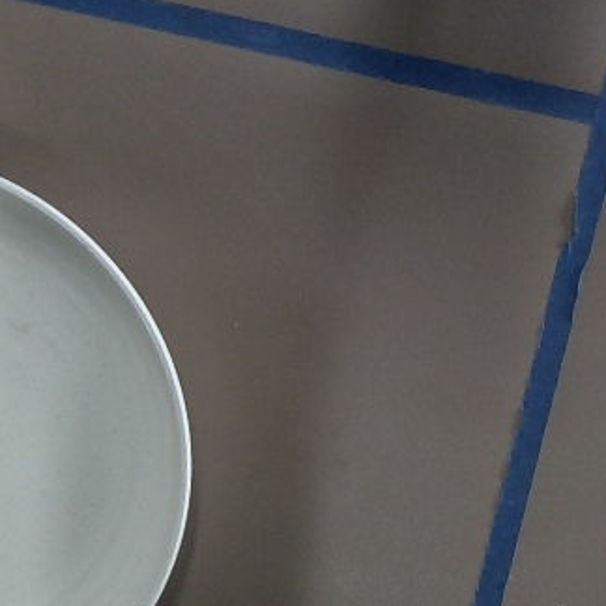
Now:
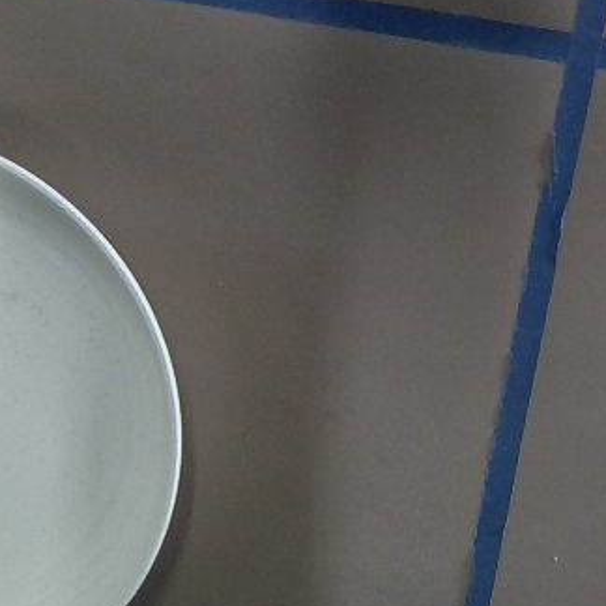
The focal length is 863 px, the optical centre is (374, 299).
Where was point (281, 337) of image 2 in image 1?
[293, 381]
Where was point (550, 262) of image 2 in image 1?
[567, 320]
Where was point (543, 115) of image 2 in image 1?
[567, 175]
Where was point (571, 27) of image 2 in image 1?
[599, 90]
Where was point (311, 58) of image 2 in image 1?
[339, 106]
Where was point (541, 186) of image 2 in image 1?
[561, 244]
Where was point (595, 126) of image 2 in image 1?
out of view
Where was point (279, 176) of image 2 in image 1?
[301, 221]
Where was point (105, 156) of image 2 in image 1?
[126, 191]
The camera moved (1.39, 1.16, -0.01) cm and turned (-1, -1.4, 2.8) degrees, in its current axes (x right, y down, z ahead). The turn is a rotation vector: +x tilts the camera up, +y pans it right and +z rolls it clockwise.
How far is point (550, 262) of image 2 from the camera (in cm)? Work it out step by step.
In image 1: (567, 320)
Lens distortion: small
Corrected for the turn = (567, 320) rotated by (1, 1.4, -2.8) degrees = (590, 295)
Disparity in x = 590 - 550 = 40 px
Pixels from centre = 590 - 374 = 216 px
Depth = (focal length * move right - pixels from centre * move ahead) / disparity = (863 * 1.39 - 216 * (-0.01)) / 40 = (1199.57 - (-2.16)) / 40 = 1201.73 / 40 = 30.0 cm
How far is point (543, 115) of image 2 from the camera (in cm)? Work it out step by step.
In image 1: (567, 175)
Lens distortion: small
Corrected for the turn = (567, 175) rotated by (1, 1.4, -2.8) degrees = (583, 149)
Disparity in x = 583 - 543 = 40 px
Pixels from centre = 583 - 374 = 209 px
Depth = (focal length * move right - pixels from centre * move ahead) / disparity = (863 * 1.39 - 209 * (-0.01)) / 40 = (1199.57 - (-2.09)) / 40 = 1201.66 / 40 = 30.0 cm
